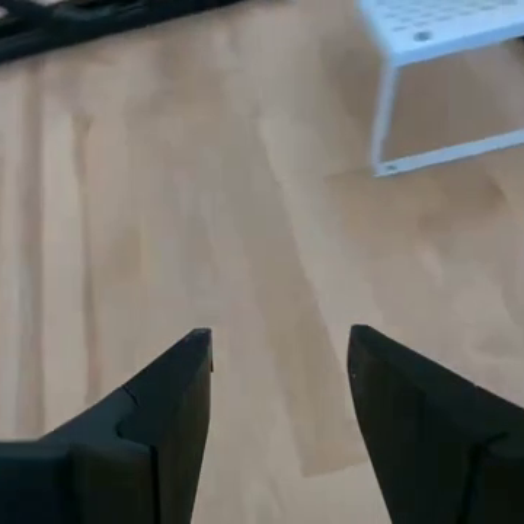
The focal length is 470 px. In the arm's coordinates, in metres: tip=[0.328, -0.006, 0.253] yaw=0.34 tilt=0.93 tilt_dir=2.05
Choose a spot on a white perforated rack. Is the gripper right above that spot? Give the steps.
White perforated rack: at (424, 29)
Where the gripper would land: (311, 488)
Error right in the picture ≈ 0.106 m
Error up in the picture ≈ 0.276 m
Picture right, in the arm's axes = (cos(yaw), sin(yaw)) = (cos(0.34), sin(0.34)) = (0.943, 0.333)
Picture up, in the arm's axes = (-sin(yaw), cos(yaw)) = (-0.333, 0.943)
Move = error right × picture right + error up × picture up = 0.106 × (0.943, 0.333) + 0.276 × (-0.333, 0.943) = (0.008, 0.296) m
Goal = tip + move = (0.328, -0.006) + (0.008, 0.296) = (0.336, 0.290) m
Distance to move = √(0.008² + 0.296²) = 0.296 m
Lined up (within 0.02 m)? 0.296 ≥ 0.02, so no
